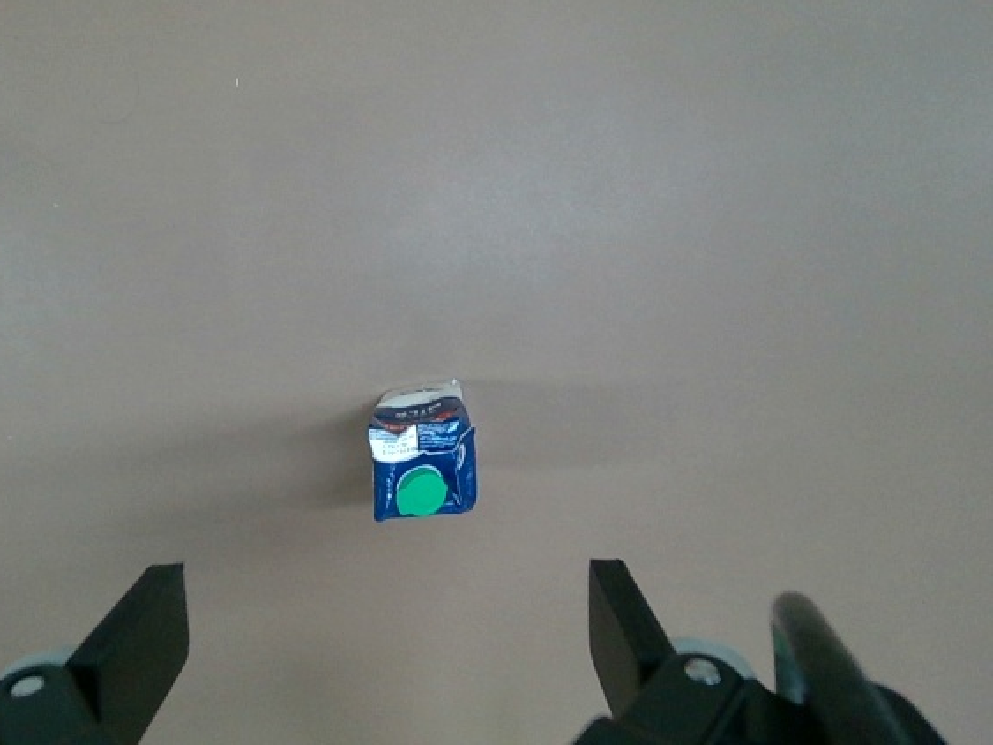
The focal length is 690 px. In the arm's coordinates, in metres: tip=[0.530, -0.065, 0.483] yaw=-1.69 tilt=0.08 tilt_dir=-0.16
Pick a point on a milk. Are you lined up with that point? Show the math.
Milk: pixel (425, 474)
Spot straight below the gripper: (415, 370)
Offset right in the picture ≈ 0.009 m
Offset up in the picture ≈ -0.047 m
Picture right, in the arm's axes = (cos(yaw), sin(yaw)) = (cos(-1.69), sin(-1.69)) = (-0.119, -0.993)
Picture up, in the arm's axes = (-sin(yaw), cos(yaw)) = (0.993, -0.119)
Move = offset right × picture right + offset up × picture up = 0.009 × (-0.119, -0.993) + (-0.047) × (0.993, -0.119) = (-0.048, -0.003) m
New position = tip + move = (0.530, -0.065) + (-0.048, -0.003) = (0.482, -0.068) m
Distance to move = √((-0.048)² + (-0.003)²) = 0.048 m
Lined up (within 0.02 m)? 0.048 ≥ 0.02, so no
